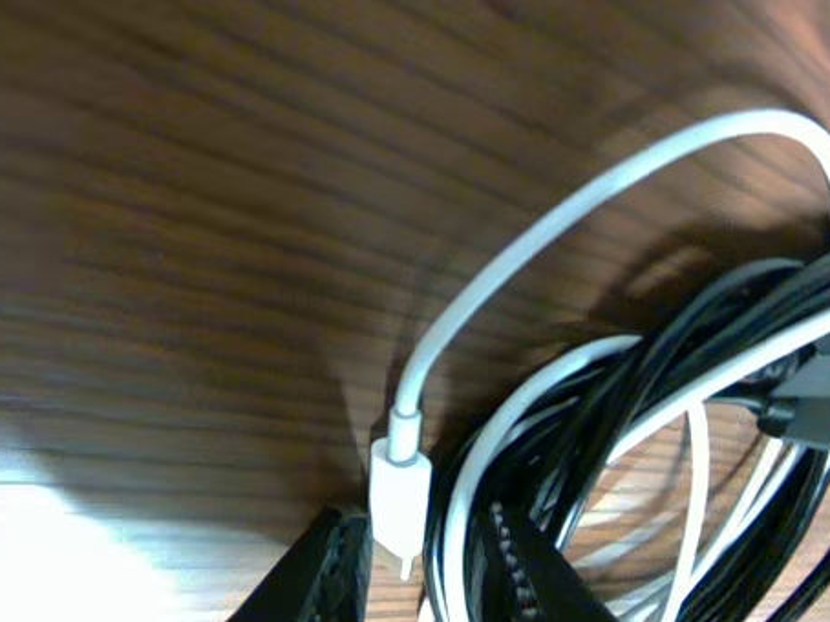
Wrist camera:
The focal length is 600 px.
end effector aim correction toward the white plug located at 399,494 = left by 0.1 in, up by 0.4 in
